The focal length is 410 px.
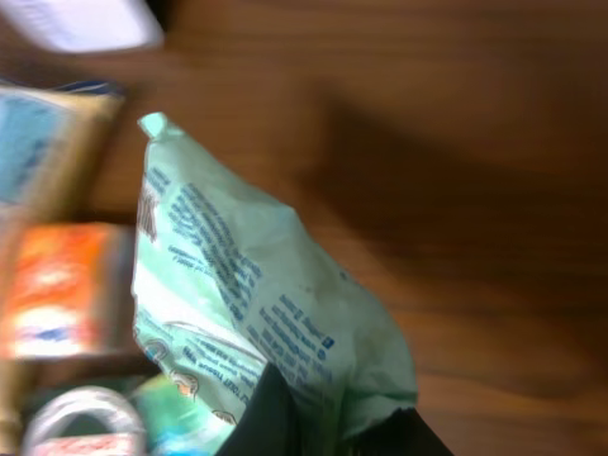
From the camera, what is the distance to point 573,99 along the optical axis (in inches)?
8.42

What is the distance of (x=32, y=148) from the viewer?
22.3cm

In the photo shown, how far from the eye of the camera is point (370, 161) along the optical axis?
0.755 feet

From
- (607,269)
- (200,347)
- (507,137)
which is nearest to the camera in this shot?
(200,347)

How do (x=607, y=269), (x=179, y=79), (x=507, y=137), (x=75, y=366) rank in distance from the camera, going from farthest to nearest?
(x=179, y=79), (x=75, y=366), (x=507, y=137), (x=607, y=269)

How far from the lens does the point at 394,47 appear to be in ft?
0.802

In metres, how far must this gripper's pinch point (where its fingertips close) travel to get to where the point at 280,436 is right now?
0.037

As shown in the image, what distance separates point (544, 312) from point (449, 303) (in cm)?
4.4

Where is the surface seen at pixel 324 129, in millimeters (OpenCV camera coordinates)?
(13, -58, 241)

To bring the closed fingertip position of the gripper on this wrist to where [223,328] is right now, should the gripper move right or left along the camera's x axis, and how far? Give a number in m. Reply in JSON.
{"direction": "left", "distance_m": 0.021}

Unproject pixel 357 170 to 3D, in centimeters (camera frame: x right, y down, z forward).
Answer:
(3.1, -3.2, 23.1)

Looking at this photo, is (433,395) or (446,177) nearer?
(433,395)

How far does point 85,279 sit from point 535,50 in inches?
10.88

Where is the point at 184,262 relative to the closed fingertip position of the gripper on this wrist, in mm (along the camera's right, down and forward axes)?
(-31, -26, 3)

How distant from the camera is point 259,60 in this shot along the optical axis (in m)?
0.263

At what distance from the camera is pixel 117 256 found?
236 millimetres

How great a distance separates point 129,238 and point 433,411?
19.2 cm

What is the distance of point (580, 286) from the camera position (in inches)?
7.57

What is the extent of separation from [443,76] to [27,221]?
24.6 centimetres

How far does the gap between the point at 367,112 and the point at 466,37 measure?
2.86 inches

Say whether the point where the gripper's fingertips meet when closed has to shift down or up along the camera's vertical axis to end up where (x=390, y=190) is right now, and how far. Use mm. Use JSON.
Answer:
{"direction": "up", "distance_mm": 55}

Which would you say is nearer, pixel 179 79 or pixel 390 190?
pixel 390 190

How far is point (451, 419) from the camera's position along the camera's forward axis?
0.628 feet

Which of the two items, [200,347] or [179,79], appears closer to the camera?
[200,347]

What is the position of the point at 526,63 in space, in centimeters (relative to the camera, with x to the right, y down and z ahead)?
(12.4, -9.2, 22.4)

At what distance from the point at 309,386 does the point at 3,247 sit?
21.3cm

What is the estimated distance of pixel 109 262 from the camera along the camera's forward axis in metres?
0.231
